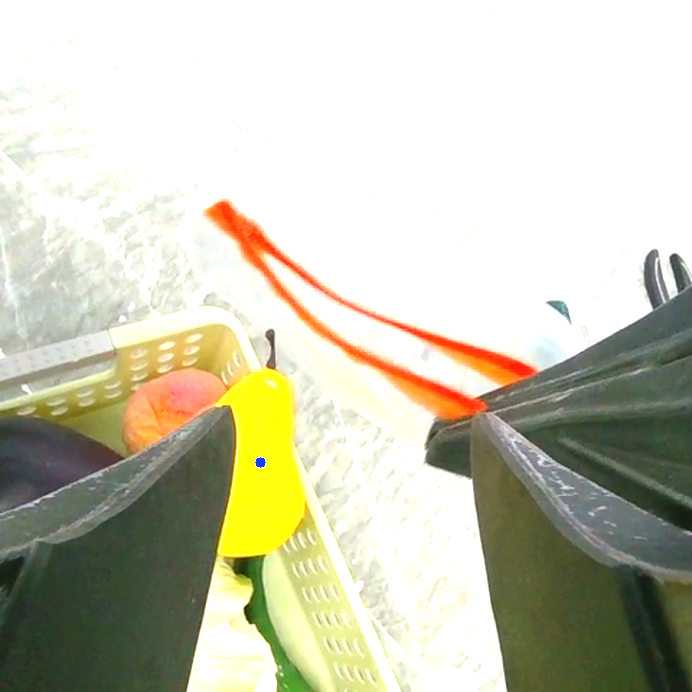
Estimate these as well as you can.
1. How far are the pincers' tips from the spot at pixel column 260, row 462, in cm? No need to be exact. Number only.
14
